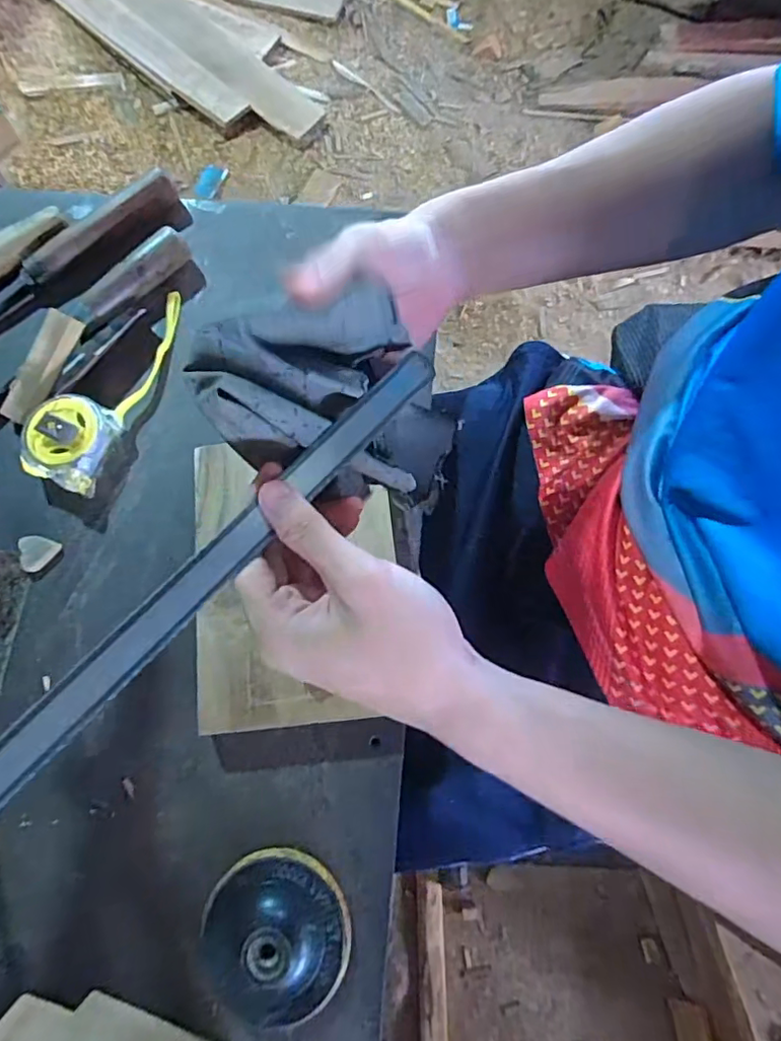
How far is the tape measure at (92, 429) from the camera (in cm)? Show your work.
Edges: (175, 291), (62, 490)
True span ~ 18.9 cm
Apparent span = sqrt((175 - 62)**2 + (490 - 291)**2) = 229 px
Focal length ~ 560 px
Depth = focal length * true span / apparent span = 560 * 18.9 / 229 = 46.2 cm
